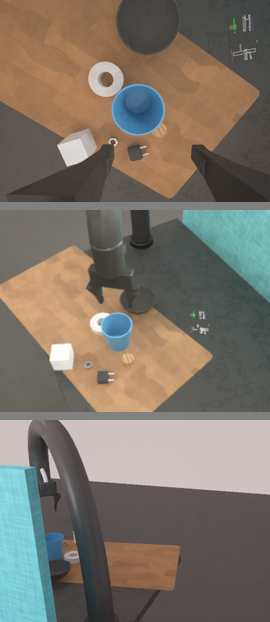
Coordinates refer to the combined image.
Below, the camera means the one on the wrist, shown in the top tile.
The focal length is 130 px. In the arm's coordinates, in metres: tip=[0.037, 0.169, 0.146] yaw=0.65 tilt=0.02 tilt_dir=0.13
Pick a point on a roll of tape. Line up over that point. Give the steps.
Roll of tape: pixel (97, 83)
Going straight down, the gripper lands at: (143, 105)
Offset right in the picture ≈ -0.093 m
Offset up in the picture ≈ 0.051 m
Picture right, in the arm's axes = (cos(yaw), sin(yaw)) = (cos(0.65), sin(0.65)) = (0.796, 0.605)
Picture up, in the arm's axes = (-sin(yaw), cos(yaw)) = (-0.605, 0.796)
Move = offset right × picture right + offset up × picture up = -0.093 × (0.796, 0.605) + 0.051 × (-0.605, 0.796) = (-0.105, -0.016) m
New position = tip + move = (0.037, 0.169) + (-0.105, -0.016) = (-0.068, 0.153) m
Distance to move = √((-0.105)² + (-0.016)²) = 0.106 m
Already lined up (within 0.02 m)? 0.106 ≥ 0.02, so no
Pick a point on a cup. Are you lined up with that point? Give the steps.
Cup: pixel (138, 109)
Going straight down, the gripper lands at: (143, 105)
Offset right in the picture ≈ -0.011 m
Offset up in the picture ≈ -0.009 m
Picture right, in the arm's axes = (cos(yaw), sin(yaw)) = (cos(0.65), sin(0.65)) = (0.796, 0.605)
Picture up, in the arm's axes = (-sin(yaw), cos(yaw)) = (-0.605, 0.796)
Move = offset right × picture right + offset up × picture up = -0.011 × (0.796, 0.605) + (-0.009) × (-0.605, 0.796) = (-0.003, -0.014) m
New position = tip + move = (0.037, 0.169) + (-0.003, -0.014) = (0.034, 0.155) m
Distance to move = √((-0.003)² + (-0.014)²) = 0.014 m
Lined up (within 0.02 m)? 0.014 < 0.02, so yes
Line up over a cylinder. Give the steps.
Cylinder: pixel (160, 130)
Going straight down, the gripper lands at: (143, 105)
Offset right in the picture ≈ 0.036 m
Offset up in the picture ≈ -0.050 m
Picture right, in the arm's axes = (cos(yaw), sin(yaw)) = (cos(0.65), sin(0.65)) = (0.796, 0.605)
Picture up, in the arm's axes = (-sin(yaw), cos(yaw)) = (-0.605, 0.796)
Move = offset right × picture right + offset up × picture up = 0.036 × (0.796, 0.605) + (-0.050) × (-0.605, 0.796) = (0.059, -0.018) m
New position = tip + move = (0.037, 0.169) + (0.059, -0.018) = (0.096, 0.151) m
Distance to move = √(0.059² + (-0.018)²) = 0.062 m
Already lined up (within 0.02 m)? 0.062 ≥ 0.02, so no
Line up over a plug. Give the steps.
Plug: pixel (136, 153)
Going straight down, the gripper lands at: (143, 105)
Offset right in the picture ≈ -0.016 m
Offset up in the picture ≈ -0.105 m
Picture right, in the arm's axes = (cos(yaw), sin(yaw)) = (cos(0.65), sin(0.65)) = (0.796, 0.605)
Picture up, in the arm's axes = (-sin(yaw), cos(yaw)) = (-0.605, 0.796)
Move = offset right × picture right + offset up × picture up = -0.016 × (0.796, 0.605) + (-0.105) × (-0.605, 0.796) = (0.051, -0.093) m
New position = tip + move = (0.037, 0.169) + (0.051, -0.093) = (0.088, 0.076) m
Distance to move = √(0.051² + (-0.093)²) = 0.106 m
Already lined up (within 0.02 m)? 0.106 ≥ 0.02, so no
